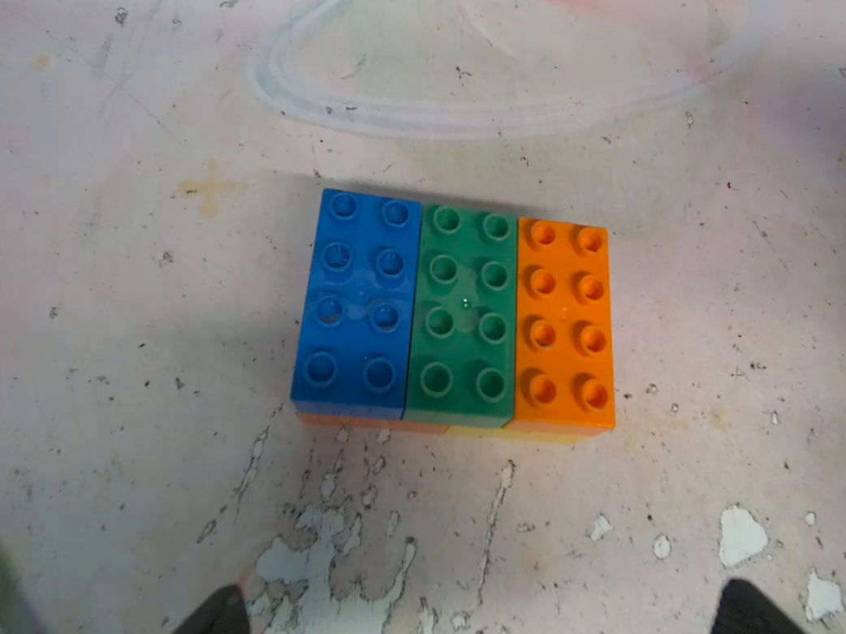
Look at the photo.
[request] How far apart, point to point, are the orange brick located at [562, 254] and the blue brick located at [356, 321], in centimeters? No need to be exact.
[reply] Looks like 7 cm.
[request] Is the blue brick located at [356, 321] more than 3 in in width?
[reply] no
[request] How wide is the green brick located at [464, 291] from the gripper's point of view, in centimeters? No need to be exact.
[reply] 3 cm wide.
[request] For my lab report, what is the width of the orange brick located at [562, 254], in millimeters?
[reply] Around 29 mm, I'd say.
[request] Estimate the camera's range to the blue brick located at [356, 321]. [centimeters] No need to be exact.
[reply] 16 cm or so.
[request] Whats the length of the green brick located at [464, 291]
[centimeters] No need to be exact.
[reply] Roughly 6 cm at its longest.
